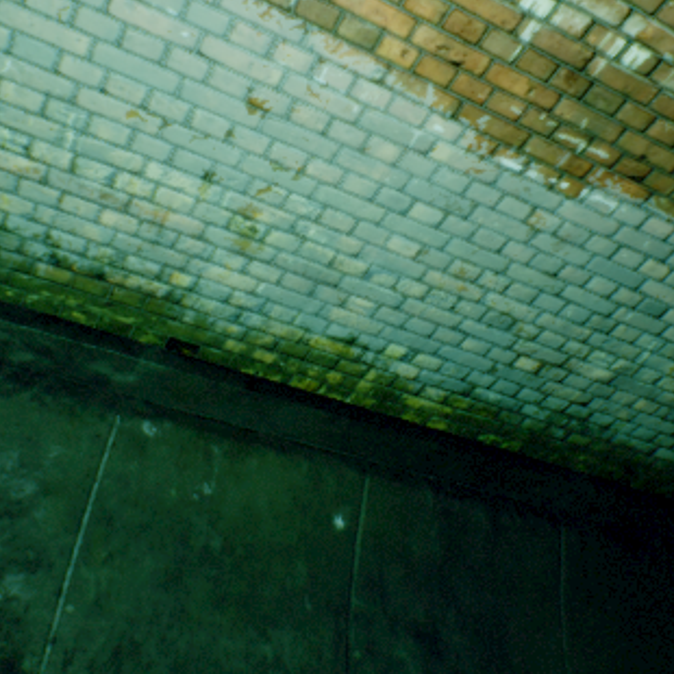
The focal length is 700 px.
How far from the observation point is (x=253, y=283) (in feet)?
9.83

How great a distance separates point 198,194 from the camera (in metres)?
2.66

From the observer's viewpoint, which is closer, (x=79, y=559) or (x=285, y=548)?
(x=79, y=559)

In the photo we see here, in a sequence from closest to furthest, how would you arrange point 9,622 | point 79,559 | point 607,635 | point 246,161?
point 246,161 → point 9,622 → point 79,559 → point 607,635

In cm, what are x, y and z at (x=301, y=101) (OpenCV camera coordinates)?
(-13, -85, 239)

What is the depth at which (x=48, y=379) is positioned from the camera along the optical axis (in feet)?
10.3

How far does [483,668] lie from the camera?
12.0 ft

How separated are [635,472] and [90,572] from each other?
2.95 metres

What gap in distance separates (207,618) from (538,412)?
1.85 metres

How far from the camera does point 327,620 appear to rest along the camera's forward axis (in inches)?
134

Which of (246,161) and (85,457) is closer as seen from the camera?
(246,161)

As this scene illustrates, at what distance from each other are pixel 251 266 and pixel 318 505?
1262 millimetres

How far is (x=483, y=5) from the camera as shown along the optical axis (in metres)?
2.14

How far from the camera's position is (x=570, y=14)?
2171mm

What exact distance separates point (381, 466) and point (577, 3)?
244 cm

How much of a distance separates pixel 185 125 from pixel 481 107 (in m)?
1.08

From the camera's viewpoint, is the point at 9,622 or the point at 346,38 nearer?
the point at 346,38

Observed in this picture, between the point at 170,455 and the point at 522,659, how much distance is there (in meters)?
2.03

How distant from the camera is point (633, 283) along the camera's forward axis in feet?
10.3

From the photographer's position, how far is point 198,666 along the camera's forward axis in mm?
3043

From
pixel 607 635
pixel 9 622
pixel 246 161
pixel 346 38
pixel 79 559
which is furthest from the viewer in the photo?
pixel 607 635

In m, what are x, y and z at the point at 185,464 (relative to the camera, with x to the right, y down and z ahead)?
(-0.67, 0.53, 3.29)

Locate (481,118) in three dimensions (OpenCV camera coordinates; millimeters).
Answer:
(539, -821, 2471)
